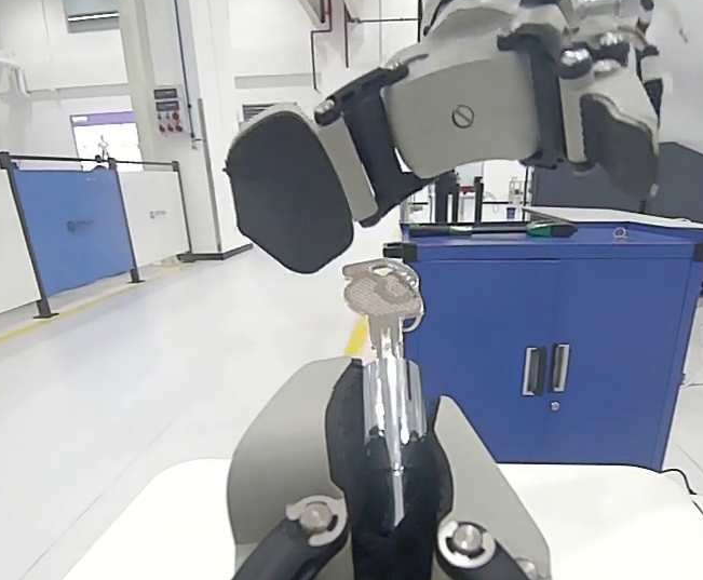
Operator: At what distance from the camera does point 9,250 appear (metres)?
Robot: Around 3.840 metres.
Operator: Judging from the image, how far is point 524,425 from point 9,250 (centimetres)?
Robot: Close to 392.3 centimetres.
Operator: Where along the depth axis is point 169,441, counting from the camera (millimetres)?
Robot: I'd say 1991 millimetres.
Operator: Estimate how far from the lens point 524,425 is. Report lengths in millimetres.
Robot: Estimated at 1123 millimetres.
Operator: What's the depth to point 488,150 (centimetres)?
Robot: That's 21.5 centimetres.
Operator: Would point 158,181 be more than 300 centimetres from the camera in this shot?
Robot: Yes
